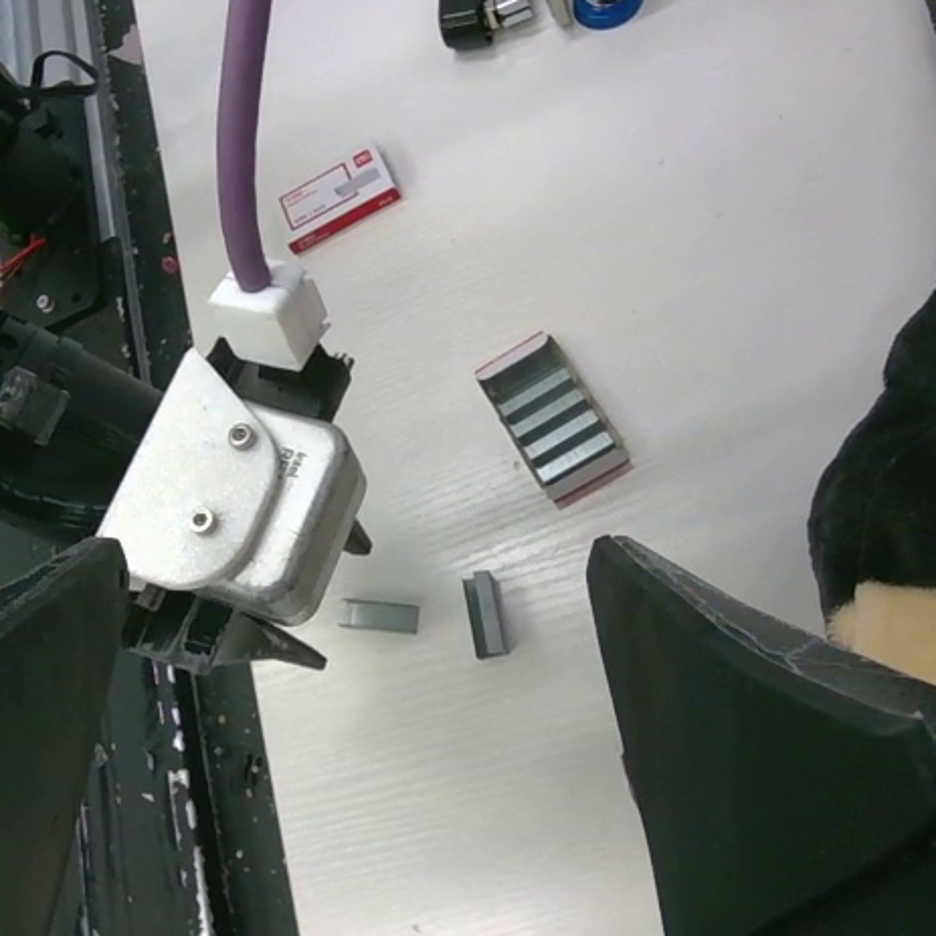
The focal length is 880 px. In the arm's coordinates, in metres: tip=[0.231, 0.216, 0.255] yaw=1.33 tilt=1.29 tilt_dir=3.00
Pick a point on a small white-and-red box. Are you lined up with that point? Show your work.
Small white-and-red box: pixel (346, 193)
Spot straight below the gripper: (554, 702)
Error right in the picture: about -0.088 m
Error up in the picture: about 0.276 m
Picture right, in the arm's axes = (cos(yaw), sin(yaw)) = (cos(1.33), sin(1.33)) = (0.238, 0.971)
Picture up, in the arm's axes = (-sin(yaw), cos(yaw)) = (-0.971, 0.238)
Move = error right * picture right + error up * picture up = -0.088 * (0.238, 0.971) + 0.276 * (-0.971, 0.238) = (-0.289, -0.020) m
Goal = tip + move = (0.231, 0.216) + (-0.289, -0.020) = (-0.058, 0.196) m
Length of the move = sqrt((-0.289)^2 + (-0.020)^2) = 0.290 m
Lined up (within 0.02 m)? 0.290 >= 0.02, so no
